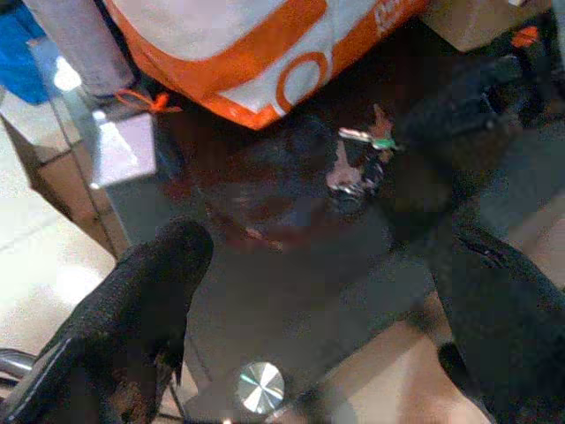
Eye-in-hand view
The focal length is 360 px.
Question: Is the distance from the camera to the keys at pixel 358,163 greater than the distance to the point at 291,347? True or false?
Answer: True

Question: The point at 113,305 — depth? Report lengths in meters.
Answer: Around 0.062 m

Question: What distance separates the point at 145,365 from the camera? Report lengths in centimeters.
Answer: Around 6.7 cm

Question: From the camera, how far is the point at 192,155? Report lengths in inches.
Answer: Around 13.8 in

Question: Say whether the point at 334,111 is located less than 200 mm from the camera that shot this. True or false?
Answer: False

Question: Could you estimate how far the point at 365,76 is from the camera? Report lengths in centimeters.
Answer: Around 37.6 cm

